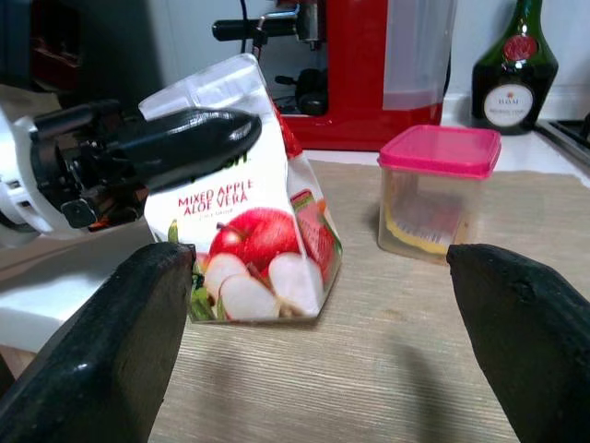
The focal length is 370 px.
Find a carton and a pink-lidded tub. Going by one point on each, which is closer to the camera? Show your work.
Carton: at (263, 232), depth ≈ 16.2 cm
Pink-lidded tub: at (436, 194), depth ≈ 21.8 cm
Depths: 16.2 < 21.8
Closer to the camera: carton
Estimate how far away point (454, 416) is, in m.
0.14
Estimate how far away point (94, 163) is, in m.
0.17
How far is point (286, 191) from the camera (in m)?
0.16
